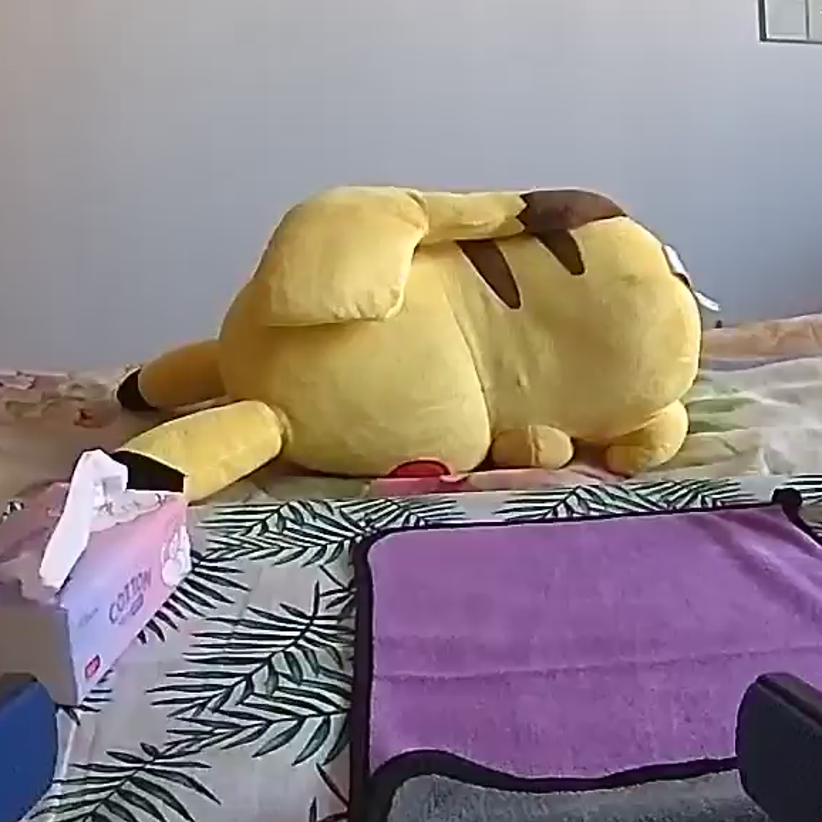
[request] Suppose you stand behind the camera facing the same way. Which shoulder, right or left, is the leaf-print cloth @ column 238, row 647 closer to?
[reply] Left.
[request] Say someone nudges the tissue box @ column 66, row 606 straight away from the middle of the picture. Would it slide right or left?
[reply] Left.
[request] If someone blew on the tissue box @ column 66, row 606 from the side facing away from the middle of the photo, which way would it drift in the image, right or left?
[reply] Right.
